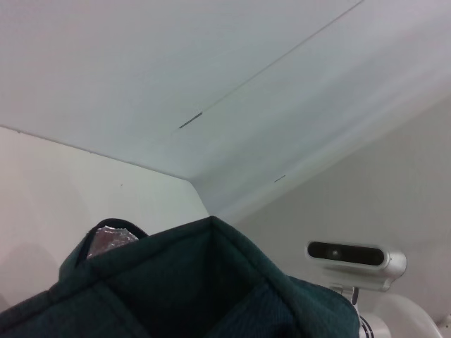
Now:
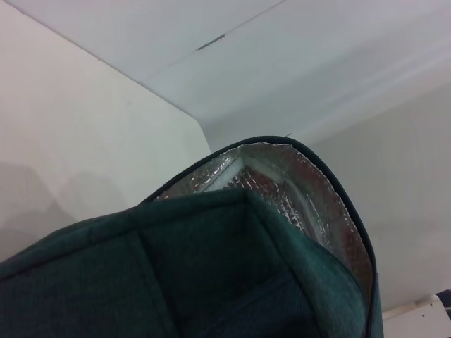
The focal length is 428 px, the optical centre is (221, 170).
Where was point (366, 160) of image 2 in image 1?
[360, 190]
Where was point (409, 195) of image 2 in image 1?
[406, 219]
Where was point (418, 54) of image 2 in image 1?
[388, 94]
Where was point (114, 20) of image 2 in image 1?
[100, 121]
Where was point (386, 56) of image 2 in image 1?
[357, 101]
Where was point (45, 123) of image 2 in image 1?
[46, 229]
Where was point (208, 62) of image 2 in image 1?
[190, 135]
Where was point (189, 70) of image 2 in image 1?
[174, 144]
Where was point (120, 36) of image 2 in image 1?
[107, 132]
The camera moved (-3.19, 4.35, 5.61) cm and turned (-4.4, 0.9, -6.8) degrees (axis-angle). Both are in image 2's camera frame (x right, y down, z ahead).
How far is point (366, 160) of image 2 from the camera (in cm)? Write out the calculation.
Match in image 1: (360, 190)
Lens distortion: small
With the camera's turn undone = (360, 190) rotated by (4.4, -0.9, 6.8) degrees = (351, 173)
Parallax in x = 351 - 366 = -15 px
Pixels from centre = 351 - 221 = 130 px
Depth = (focal length · move right - pixels from centre · move ahead) / parallax = (428 · (-3.19) - 130 · 5.61) / (-15) = (-1365.32 - 729.3) / (-15) = -2094.62 / (-15) = 139.6 cm
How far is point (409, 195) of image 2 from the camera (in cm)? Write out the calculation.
Match in image 1: (406, 219)
Lens distortion: small
With the camera's turn undone = (406, 219) rotated by (4.4, -0.9, 6.8) degrees = (392, 207)
Parallax in x = 392 - 409 = -17 px
Pixels from centre = 392 - 221 = 171 px
Depth = (focal length · move right - pixels from centre · move ahead) / parallax = (428 · (-3.19) - 171 · 5.61) / (-17) = (-1365.32 - 959.31) / (-17) = -2324.63 / (-17) = 136.7 cm
